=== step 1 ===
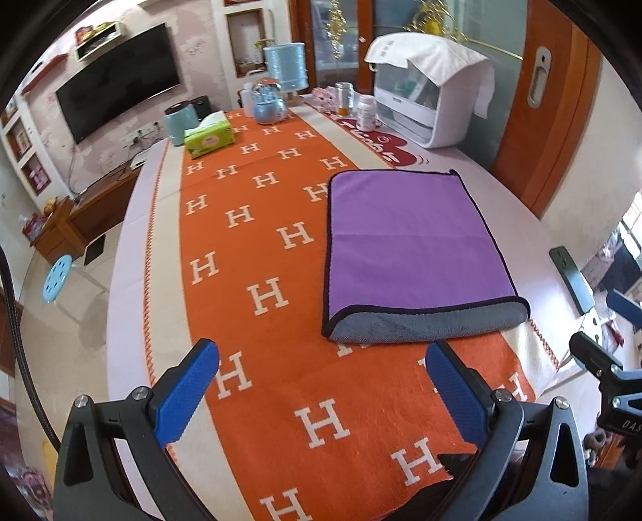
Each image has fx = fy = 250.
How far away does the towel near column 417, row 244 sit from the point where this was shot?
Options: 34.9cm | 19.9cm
34.9cm
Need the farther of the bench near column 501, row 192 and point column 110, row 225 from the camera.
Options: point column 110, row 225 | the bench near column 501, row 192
point column 110, row 225
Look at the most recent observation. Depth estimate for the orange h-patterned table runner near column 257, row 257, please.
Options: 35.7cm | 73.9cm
35.7cm
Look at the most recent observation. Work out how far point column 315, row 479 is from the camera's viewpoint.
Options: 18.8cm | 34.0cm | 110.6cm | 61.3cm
18.8cm
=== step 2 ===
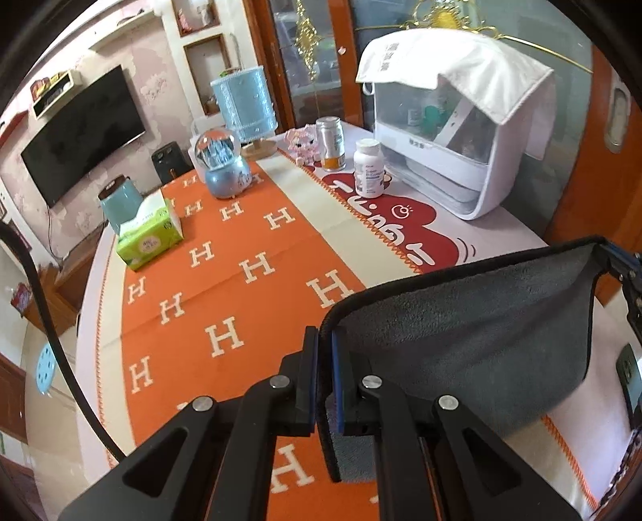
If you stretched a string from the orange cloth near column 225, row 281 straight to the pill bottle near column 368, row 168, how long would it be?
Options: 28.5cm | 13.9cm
28.5cm
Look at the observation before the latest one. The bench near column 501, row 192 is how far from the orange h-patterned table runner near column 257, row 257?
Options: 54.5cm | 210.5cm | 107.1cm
54.5cm
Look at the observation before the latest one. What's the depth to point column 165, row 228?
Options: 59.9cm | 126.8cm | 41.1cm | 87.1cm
41.1cm
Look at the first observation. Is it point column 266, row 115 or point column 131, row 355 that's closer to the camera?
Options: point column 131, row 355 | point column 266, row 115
point column 131, row 355
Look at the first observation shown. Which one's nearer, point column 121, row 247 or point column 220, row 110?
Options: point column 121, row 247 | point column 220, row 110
point column 121, row 247
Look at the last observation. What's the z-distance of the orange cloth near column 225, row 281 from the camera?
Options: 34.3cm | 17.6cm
34.3cm
